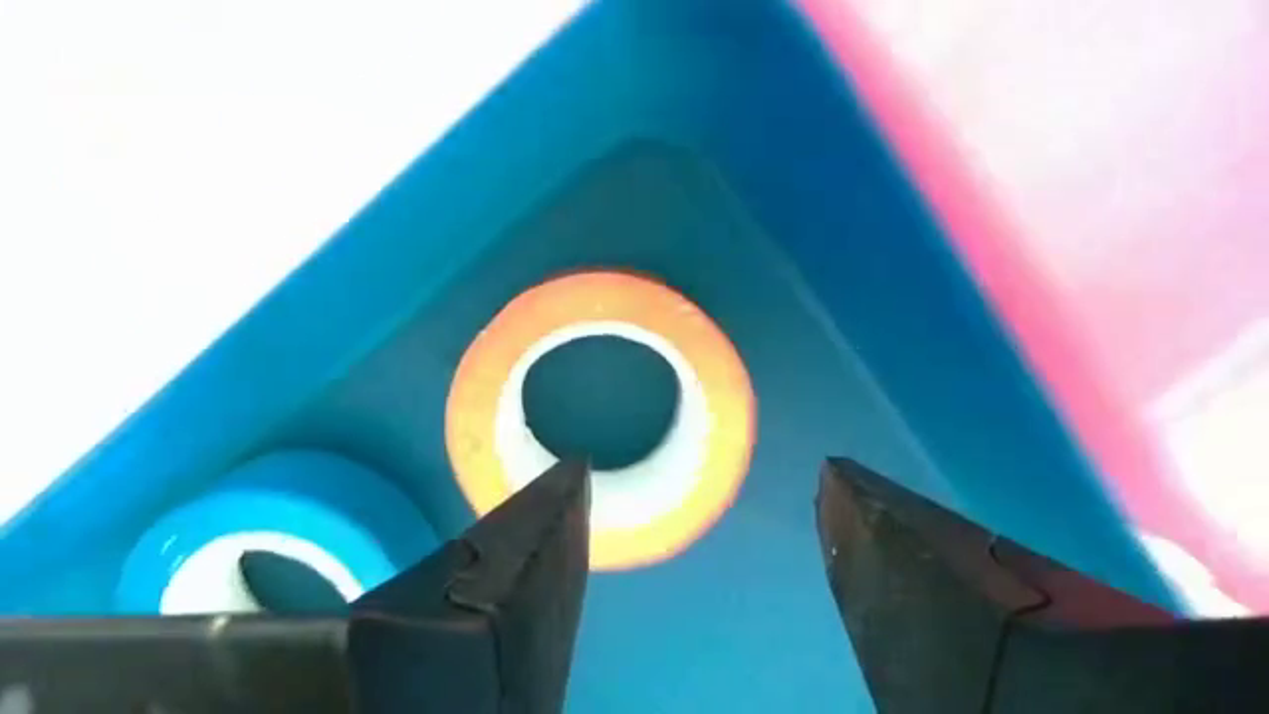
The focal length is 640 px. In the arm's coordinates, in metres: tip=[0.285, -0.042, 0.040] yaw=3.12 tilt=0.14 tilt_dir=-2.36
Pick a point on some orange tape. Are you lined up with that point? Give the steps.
Orange tape: at (601, 415)
Spot straight below the gripper: (663, 395)
Gap right in the image ≈ -0.015 m
Gap up in the image ≈ -0.005 m
Image right, in the arm's axes = (cos(yaw), sin(yaw)) = (cos(3.12), sin(3.12)) = (-1.000, 0.022)
Image up, in the arm's axes = (-sin(yaw), cos(yaw)) = (-0.022, -1.000)
Move = gap right · image right + gap up · image up = -0.015 · (-1.000, 0.022) + (-0.005) · (-0.022, -1.000) = (0.015, 0.005) m
Target = tip + move = (0.285, -0.042) + (0.015, 0.005) = (0.300, -0.037) m
Distance to move = √(0.015² + 0.005²) = 0.016 m
Lined up (within 0.02 m)? 0.016 < 0.02, so yes
